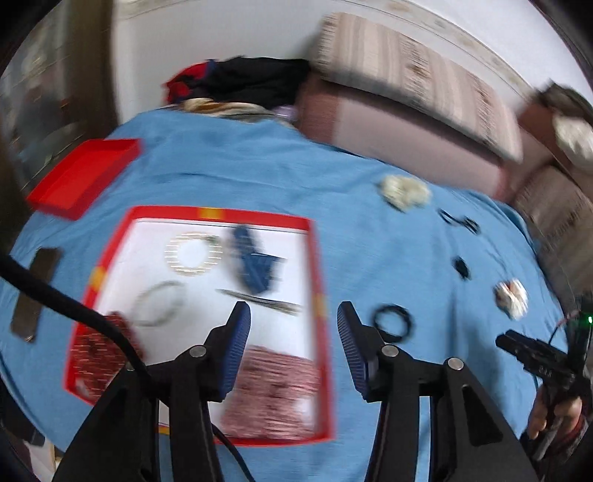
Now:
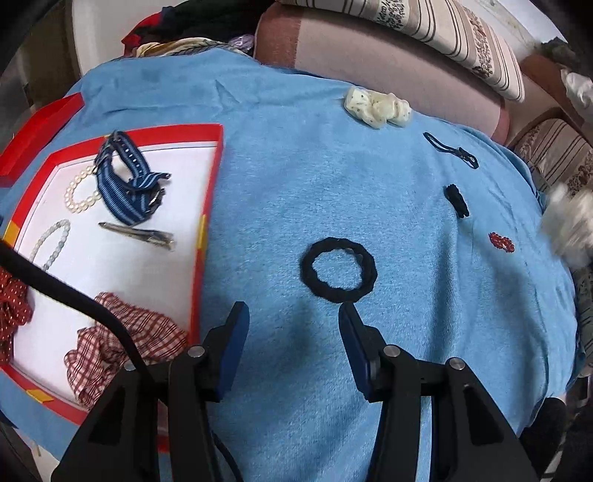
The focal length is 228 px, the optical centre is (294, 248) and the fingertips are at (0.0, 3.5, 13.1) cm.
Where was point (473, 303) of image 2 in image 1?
[472, 339]
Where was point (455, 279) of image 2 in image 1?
[459, 325]
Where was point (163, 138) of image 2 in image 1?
[260, 221]
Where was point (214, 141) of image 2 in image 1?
[304, 230]
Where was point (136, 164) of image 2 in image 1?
[249, 244]
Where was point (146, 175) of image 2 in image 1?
[261, 255]
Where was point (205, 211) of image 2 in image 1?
[318, 289]
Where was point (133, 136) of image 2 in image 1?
[233, 214]
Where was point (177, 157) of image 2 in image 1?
[274, 238]
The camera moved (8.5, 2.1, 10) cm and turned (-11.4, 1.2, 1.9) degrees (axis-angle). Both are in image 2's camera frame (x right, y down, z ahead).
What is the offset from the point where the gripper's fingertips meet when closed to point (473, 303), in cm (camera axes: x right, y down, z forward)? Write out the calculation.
In image 1: (472, 339)
Lens distortion: too large to triangulate
Depth ≈ 18.0 cm
Right of the camera ≈ 18.8 cm
Down from the camera ≈ 5.8 cm
From the fingertips = (right, down, depth) - fingertips = (18.8, 5.8, 18.0) - (0.0, 3.5, 13.1) = (18.8, 2.3, 4.9) cm
If I closed now, would that point be between the fingertips? no
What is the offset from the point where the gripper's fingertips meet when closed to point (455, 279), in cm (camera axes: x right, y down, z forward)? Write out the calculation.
In image 1: (459, 325)
Lens distortion: too large to triangulate
Depth ≈ 18.0 cm
Right of the camera ≈ 15.7 cm
Down from the camera ≈ 3.0 cm
From the fingertips = (right, down, depth) - fingertips = (15.7, 3.0, 18.0) - (0.0, 3.5, 13.1) = (15.7, -0.5, 4.9) cm
If I closed now, would that point be between the fingertips? no
